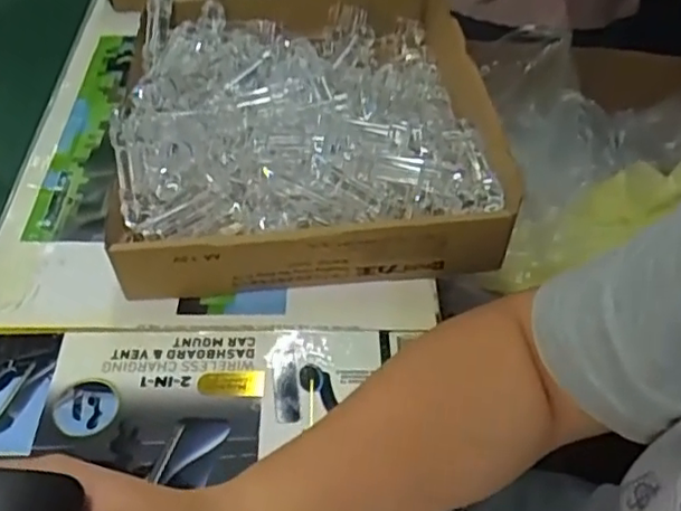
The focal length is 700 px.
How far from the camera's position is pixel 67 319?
0.485 meters

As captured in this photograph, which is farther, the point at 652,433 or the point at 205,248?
the point at 205,248

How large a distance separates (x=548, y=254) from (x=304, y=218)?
29.2cm

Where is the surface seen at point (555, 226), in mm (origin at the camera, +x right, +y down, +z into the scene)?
(203, -28, 683)

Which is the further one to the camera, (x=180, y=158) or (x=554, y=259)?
(x=554, y=259)

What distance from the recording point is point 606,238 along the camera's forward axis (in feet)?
2.259

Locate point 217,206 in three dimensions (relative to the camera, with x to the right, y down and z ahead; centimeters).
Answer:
(-8.9, -3.6, 50.0)

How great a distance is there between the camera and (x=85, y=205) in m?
0.555

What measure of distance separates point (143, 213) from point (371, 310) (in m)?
0.177

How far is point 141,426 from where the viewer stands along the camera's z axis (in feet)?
1.411

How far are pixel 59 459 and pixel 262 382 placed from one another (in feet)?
0.598

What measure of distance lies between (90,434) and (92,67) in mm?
402

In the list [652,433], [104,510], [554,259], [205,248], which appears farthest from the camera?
[554,259]

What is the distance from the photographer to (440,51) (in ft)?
2.009

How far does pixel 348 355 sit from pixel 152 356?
131mm

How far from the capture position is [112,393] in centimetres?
44.6

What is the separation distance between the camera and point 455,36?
616 millimetres

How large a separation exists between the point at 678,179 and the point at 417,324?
1.245 ft

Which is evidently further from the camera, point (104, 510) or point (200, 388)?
point (200, 388)

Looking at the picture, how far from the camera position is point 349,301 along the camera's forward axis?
49.4 centimetres

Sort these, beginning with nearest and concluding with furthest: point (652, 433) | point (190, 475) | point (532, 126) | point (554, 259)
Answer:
point (652, 433) → point (190, 475) → point (554, 259) → point (532, 126)

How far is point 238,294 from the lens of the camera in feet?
1.623

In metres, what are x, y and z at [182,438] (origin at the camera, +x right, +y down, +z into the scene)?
(-0.097, 0.112, 0.427)
